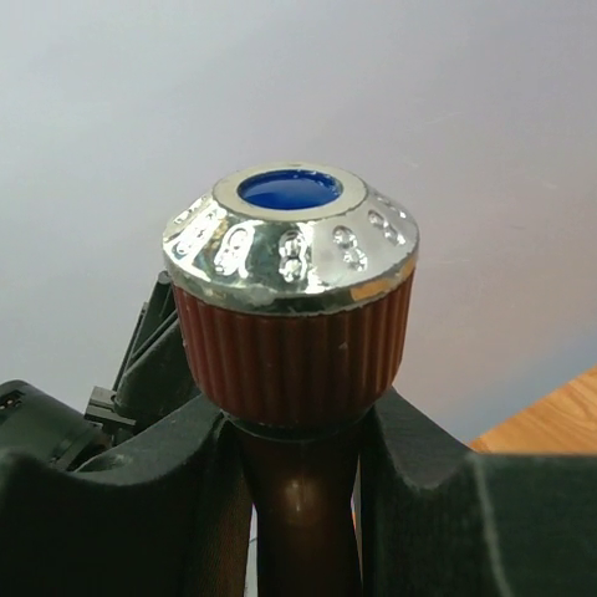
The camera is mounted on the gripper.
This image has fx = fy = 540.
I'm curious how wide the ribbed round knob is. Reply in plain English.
Probably around 35 mm.
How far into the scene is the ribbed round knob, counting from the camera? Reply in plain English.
That's 72 mm.
